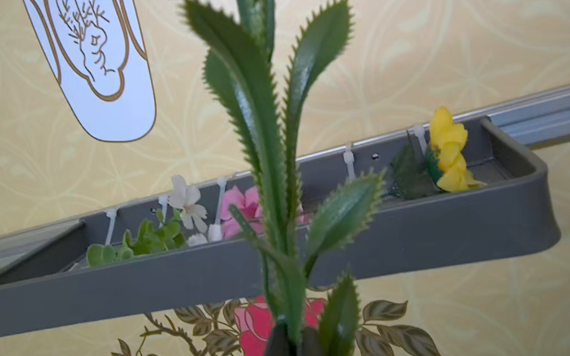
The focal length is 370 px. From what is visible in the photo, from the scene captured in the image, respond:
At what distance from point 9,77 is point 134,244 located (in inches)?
10.93

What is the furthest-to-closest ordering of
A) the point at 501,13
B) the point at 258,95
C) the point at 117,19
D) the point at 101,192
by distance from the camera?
1. the point at 101,192
2. the point at 117,19
3. the point at 501,13
4. the point at 258,95

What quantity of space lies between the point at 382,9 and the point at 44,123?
15.14 inches

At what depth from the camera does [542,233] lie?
0.18 meters

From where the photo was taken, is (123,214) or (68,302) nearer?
(68,302)

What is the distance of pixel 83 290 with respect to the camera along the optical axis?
10.11 inches

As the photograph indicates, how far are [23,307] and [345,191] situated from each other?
0.922ft

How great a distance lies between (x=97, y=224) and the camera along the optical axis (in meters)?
0.40

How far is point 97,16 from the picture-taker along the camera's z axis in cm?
36.8

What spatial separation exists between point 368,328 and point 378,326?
0.42 inches

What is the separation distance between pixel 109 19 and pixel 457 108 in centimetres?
34.4

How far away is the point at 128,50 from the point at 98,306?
234mm

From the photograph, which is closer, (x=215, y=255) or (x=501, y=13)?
(x=215, y=255)

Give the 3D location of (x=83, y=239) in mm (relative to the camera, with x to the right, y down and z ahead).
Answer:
(-208, 57, 397)

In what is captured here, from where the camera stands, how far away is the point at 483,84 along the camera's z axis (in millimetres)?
309

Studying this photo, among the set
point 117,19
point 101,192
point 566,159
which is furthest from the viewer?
point 101,192

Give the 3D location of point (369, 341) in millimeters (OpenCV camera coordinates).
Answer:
(88, 155, 409)

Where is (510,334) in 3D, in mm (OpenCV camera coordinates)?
(213, 135, 371)

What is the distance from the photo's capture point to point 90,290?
0.26 metres

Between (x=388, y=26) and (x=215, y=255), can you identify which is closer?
(x=215, y=255)

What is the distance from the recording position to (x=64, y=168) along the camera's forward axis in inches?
17.17

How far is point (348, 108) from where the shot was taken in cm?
34.2

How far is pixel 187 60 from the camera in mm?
364
